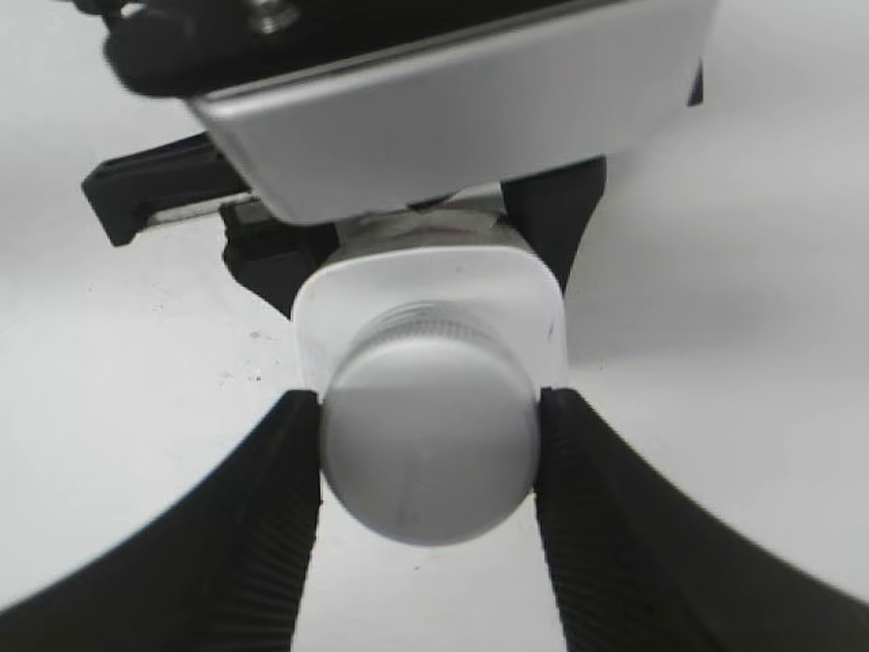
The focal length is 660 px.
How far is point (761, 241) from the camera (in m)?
0.23
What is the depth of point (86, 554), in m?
0.26
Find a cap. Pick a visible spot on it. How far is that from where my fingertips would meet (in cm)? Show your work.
Where the fingertips would meet: at (431, 441), depth: about 12.1 cm
Cap: at (428, 455), depth: about 10.8 cm
Ahead = object depth - fingertip depth = 10.8 - 12.1 = -1.3 cm
Right of the fingertips: about 0.0 cm
Down from the fingertips: about 0.0 cm
Distance = sqrt(ahead^2 + right^2 + down^2) = sqrt((-1.3)^2 + 0.0^2 + 0.0^2) = 1.3 cm
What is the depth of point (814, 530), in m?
0.25
